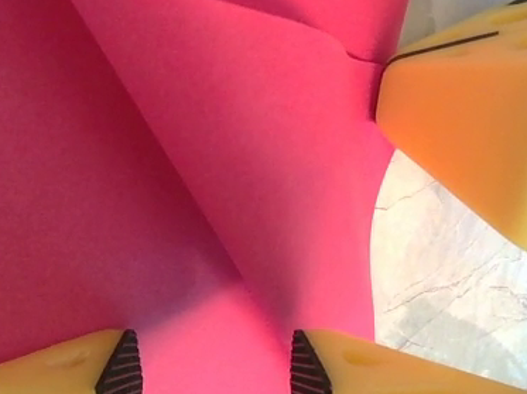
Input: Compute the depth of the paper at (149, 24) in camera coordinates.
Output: about 7.9cm
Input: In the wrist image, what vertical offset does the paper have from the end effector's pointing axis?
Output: 5.3cm up
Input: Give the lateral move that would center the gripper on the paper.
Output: 0.9cm left
